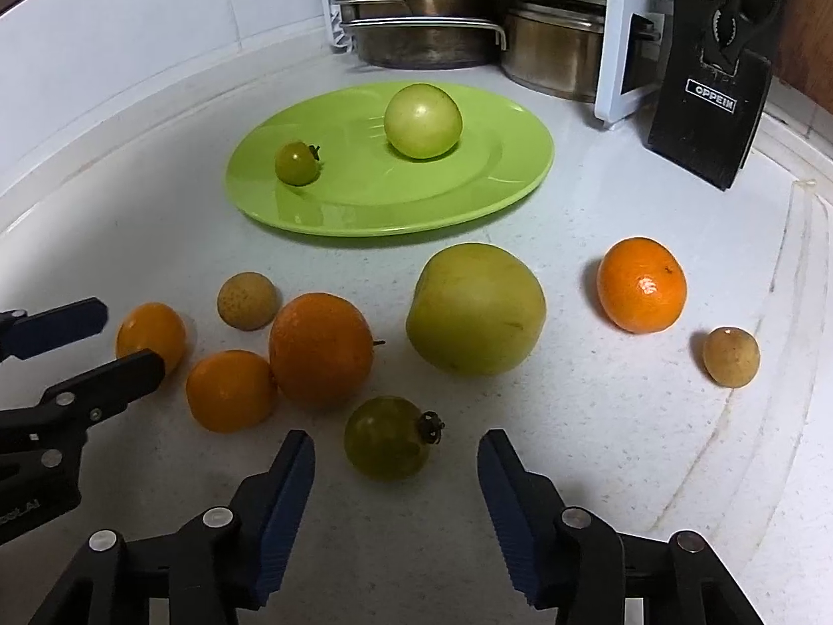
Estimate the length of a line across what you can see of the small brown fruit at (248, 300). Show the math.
True size ≈ 2.6 cm
Opposite edges: (235, 328), (261, 275)
Size in the image = √((261 - 235)² + (328 - 275)²) = 59 px
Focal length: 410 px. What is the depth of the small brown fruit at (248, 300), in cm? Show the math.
Distance from the camera = focal length · true size / size in the image = 410 · 2.6 / 59 = 18.1 cm
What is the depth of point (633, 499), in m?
0.120
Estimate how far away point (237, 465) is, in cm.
14.2
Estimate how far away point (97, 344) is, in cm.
18.6
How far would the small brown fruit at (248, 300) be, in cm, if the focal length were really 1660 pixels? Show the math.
Distance from the camera = focal length · true size / size in the image = 1660 · 2.6 / 59 = 73.2 cm
